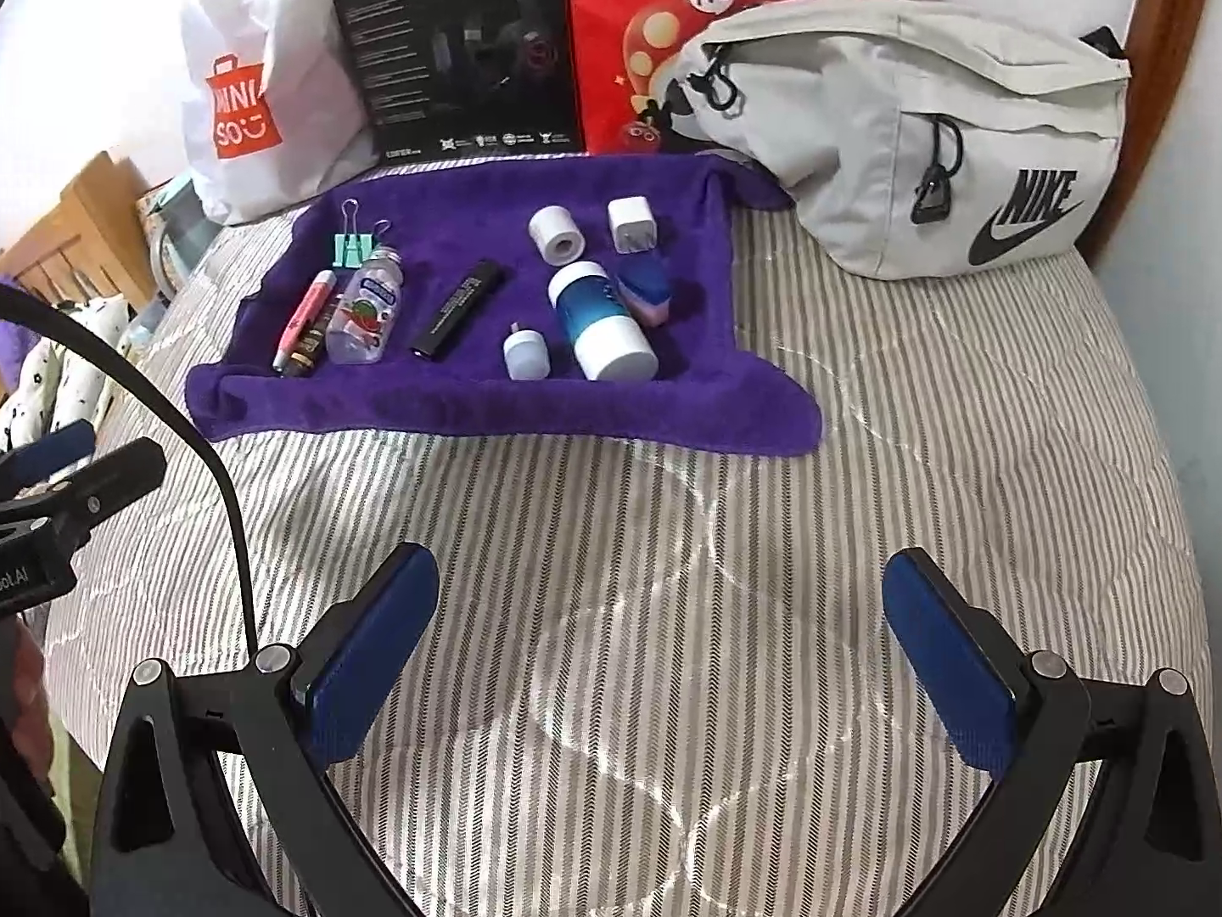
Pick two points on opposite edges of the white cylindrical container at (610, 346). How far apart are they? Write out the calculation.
Actual size ~ 3.2 cm
Edges: (571, 343), (627, 312)
Size in the image = sqrt((627 - 571)**2 + (343 - 312)**2) = 64 px
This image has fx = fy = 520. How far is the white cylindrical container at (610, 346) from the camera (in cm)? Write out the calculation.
Distance from the camera = focal length * actual size / size in the image = 520 * 3.2 / 64 = 26.0 cm
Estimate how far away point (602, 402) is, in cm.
24.3
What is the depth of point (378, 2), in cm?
29.0
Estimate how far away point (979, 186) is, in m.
0.26
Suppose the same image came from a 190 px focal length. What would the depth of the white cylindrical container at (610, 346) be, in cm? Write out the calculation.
Distance from the camera = focal length * actual size / size in the image = 190 * 3.2 / 64 = 9.5 cm
